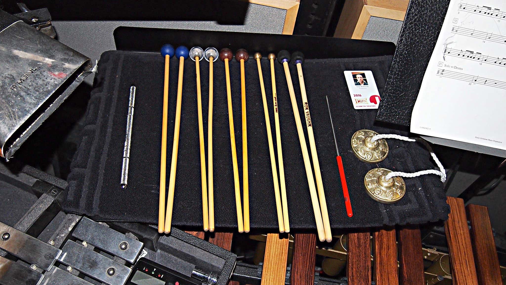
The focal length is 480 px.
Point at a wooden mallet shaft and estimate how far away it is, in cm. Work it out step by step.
Pixel: (312, 146)
Opposite edges: (296, 51), (329, 241)
Size in the image = sqrt((329 - 296)^2 + (241 - 51)^2) = 193 px
True size: about 38.5 cm
Depth = focal length * true size / size in the image = 480 * 38.5 / 193 = 95.8 cm
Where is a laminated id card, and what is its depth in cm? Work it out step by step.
Pixel: (362, 89)
Opposite edges: (353, 70), (372, 108)
Size in the image = sqrt((372 - 353)^2 + (108 - 70)^2) = 42 px
True size: about 9.4 cm
Depth = focal length * true size / size in the image = 480 * 9.4 / 42 = 107.4 cm
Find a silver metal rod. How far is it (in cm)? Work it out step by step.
Pixel: (127, 138)
Opposite edges: (123, 188), (132, 85)
Size in the image = sqrt((132 - 123)^2 + (188 - 85)^2) = 103 px
True size: about 20.3 cm
Depth = focal length * true size / size in the image = 480 * 20.3 / 103 = 94.6 cm
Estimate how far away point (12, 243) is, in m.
0.91
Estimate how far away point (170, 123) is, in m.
1.00
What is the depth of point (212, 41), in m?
1.12
